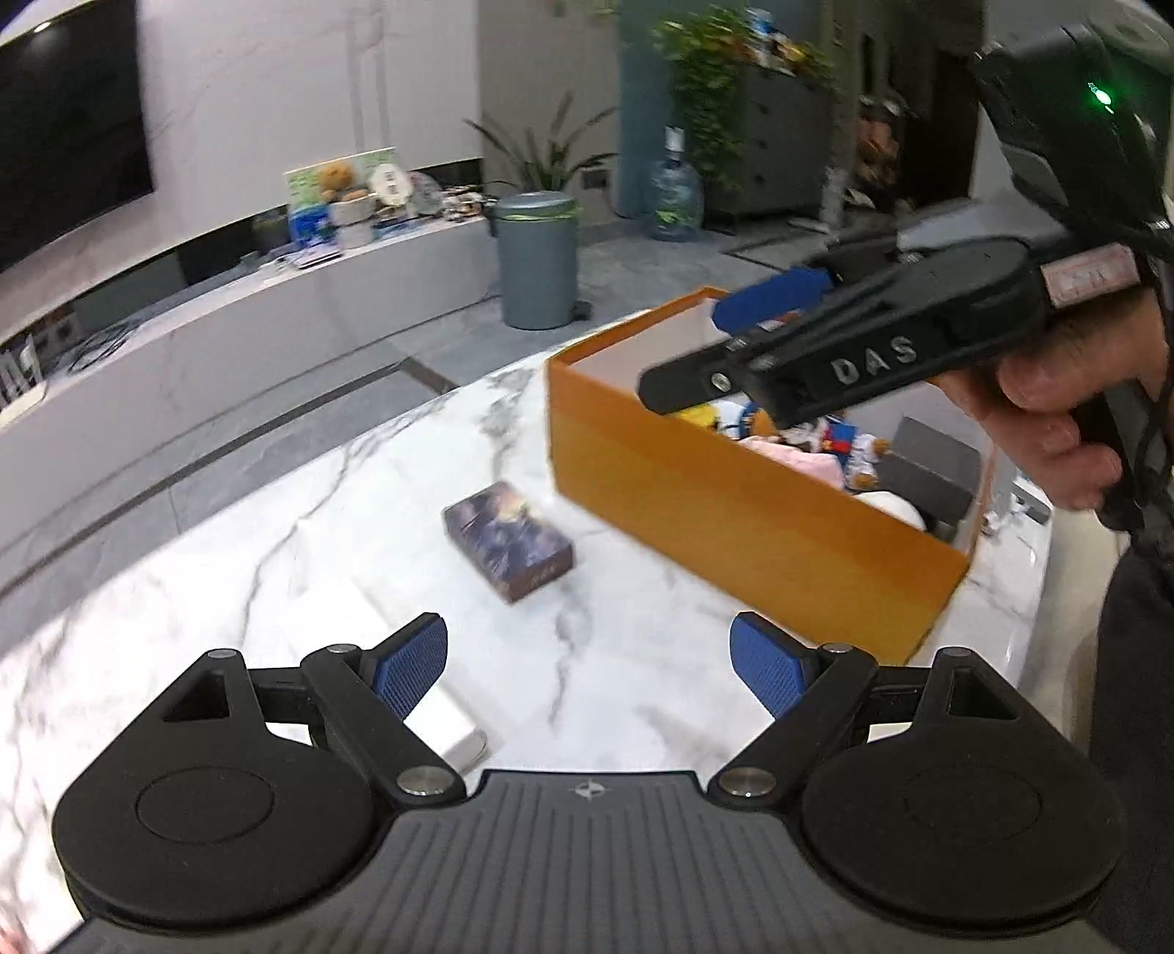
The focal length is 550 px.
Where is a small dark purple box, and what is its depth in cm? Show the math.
Pixel: (509, 541)
Opposite edges: (475, 568), (533, 516)
Span in the image = √((533 − 475)² + (568 − 516)²) = 78 px
True span ≈ 4.8 cm
Distance from the camera = focal length × true span ÷ span in the image = 550 × 4.8 ÷ 78 = 33.8 cm
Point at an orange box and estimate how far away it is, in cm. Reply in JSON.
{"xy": [742, 505], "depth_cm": 27.3}
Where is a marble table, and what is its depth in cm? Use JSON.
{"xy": [293, 529], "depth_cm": 36.0}
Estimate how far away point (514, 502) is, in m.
0.345
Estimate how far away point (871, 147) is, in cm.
322.4
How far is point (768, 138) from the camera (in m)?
2.118
